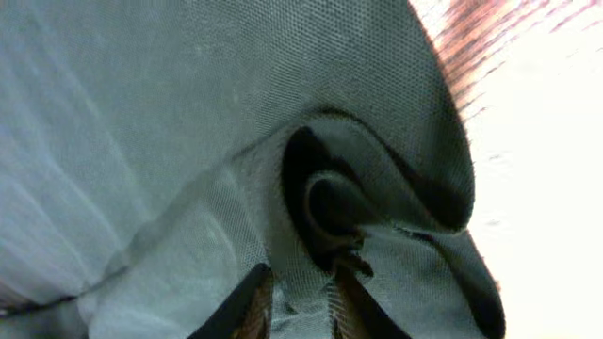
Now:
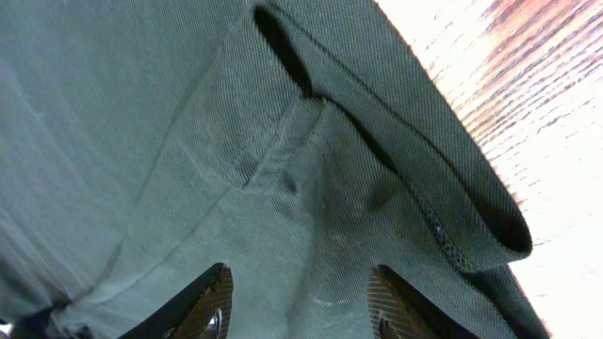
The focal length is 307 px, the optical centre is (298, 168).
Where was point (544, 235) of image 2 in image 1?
[495, 147]
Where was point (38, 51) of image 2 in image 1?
out of view
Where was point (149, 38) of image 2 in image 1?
out of view
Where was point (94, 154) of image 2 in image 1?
out of view
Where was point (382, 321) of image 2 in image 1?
on the gripper
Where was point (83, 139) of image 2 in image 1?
out of view
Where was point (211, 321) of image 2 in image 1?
on the gripper
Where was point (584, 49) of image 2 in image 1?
out of view
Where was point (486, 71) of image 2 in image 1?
out of view
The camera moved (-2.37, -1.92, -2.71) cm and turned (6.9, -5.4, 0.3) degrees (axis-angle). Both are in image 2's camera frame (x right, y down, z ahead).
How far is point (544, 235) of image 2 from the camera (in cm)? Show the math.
In image 1: (495, 147)
Lens distortion: small
Without the rotation = (495, 147) rotated by (-6.9, 5.4, -0.3) degrees = (538, 183)
Disparity in y = 183 - 235 = -52 px
Pixels from centre = 183 - 168 = 15 px
Depth = (focal length · move down - pixels from centre · move ahead) / disparity = (307 · (-1.92) - 15 · (-2.71)) / (-52) = (-589.44 - (-40.65)) / (-52) = -548.79 / (-52) = 10.6 cm
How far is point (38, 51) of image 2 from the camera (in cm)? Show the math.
In image 1: out of view, so can't triangulate
Depth ≈ 16.0 cm
